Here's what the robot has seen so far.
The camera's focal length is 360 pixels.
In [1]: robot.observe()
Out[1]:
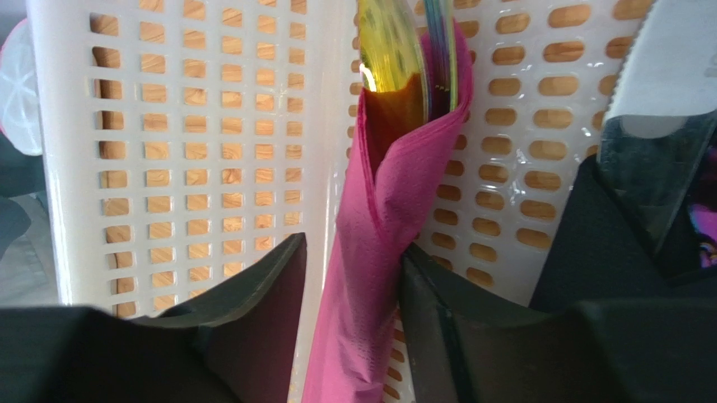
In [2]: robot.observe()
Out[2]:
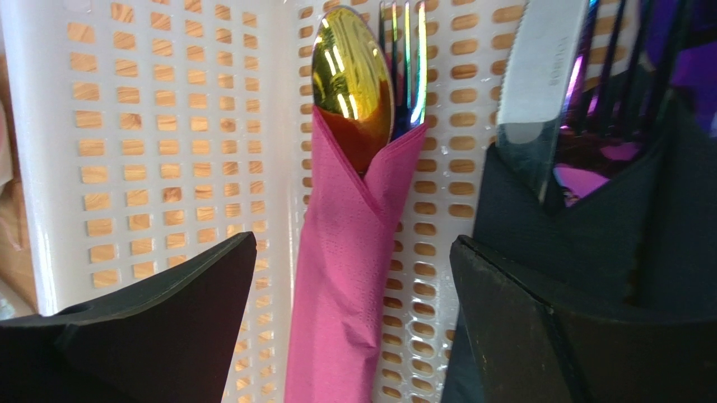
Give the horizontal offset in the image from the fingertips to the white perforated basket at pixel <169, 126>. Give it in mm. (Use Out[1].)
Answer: 70 mm left, approximately.
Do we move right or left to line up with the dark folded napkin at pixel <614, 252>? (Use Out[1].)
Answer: I'm going with right.
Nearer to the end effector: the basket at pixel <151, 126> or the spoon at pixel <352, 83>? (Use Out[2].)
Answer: The closer one is the spoon.
